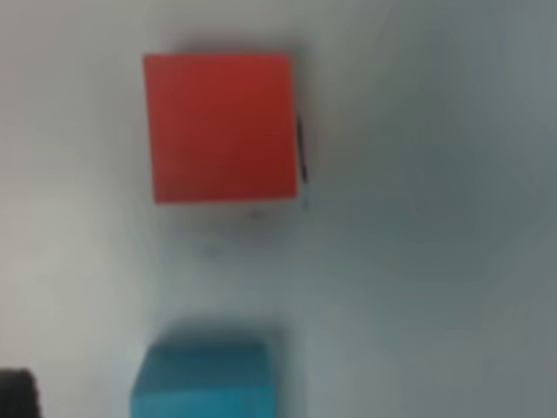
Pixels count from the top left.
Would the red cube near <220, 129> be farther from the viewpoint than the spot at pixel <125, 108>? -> No
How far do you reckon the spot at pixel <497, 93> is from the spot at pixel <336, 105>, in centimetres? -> About 5.6 centimetres
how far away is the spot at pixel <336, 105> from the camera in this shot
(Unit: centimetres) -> About 25.6 centimetres
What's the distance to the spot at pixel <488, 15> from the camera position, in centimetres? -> About 25.8 centimetres
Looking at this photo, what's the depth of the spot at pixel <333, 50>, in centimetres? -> About 25.5 centimetres
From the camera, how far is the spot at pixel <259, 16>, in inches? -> About 9.9 inches
